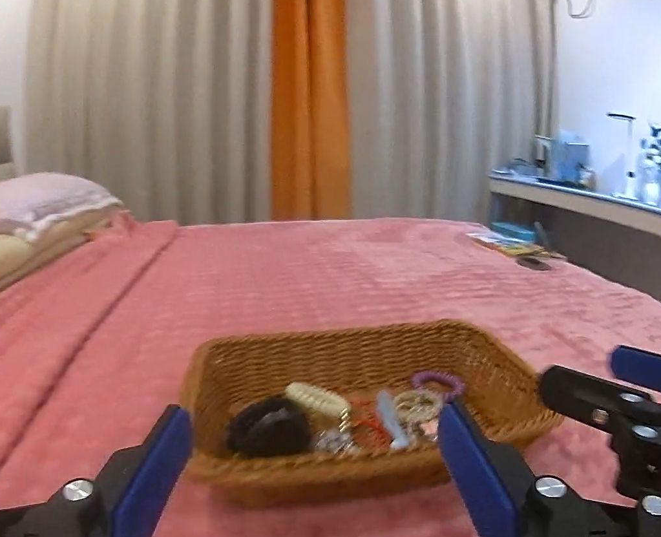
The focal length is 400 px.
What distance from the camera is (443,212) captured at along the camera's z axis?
2214mm

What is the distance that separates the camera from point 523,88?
213.8cm

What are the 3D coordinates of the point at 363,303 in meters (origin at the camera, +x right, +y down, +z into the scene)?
(0.052, 0.055, 0.629)

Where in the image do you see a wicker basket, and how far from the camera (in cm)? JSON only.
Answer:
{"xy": [479, 351], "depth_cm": 37.4}

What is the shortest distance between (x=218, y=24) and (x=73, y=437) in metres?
2.06

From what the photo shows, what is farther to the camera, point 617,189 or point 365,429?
point 617,189

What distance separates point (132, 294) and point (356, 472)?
60.1cm

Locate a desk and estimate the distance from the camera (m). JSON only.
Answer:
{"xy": [595, 202], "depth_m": 1.388}

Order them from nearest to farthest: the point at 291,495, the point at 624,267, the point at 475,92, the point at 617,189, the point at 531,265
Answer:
the point at 291,495, the point at 531,265, the point at 624,267, the point at 617,189, the point at 475,92

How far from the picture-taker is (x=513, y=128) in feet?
7.18

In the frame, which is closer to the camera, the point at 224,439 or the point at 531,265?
the point at 224,439

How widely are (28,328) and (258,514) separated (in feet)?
1.54

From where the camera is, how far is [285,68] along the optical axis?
186.0cm

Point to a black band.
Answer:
(267, 426)

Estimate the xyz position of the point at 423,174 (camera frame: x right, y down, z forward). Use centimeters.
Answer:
(51.9, -53.2, 214.6)

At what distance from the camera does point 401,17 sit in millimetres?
1922

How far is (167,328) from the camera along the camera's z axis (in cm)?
52.8

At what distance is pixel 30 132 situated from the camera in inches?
64.99

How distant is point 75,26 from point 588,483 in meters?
2.56

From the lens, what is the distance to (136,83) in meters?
1.71
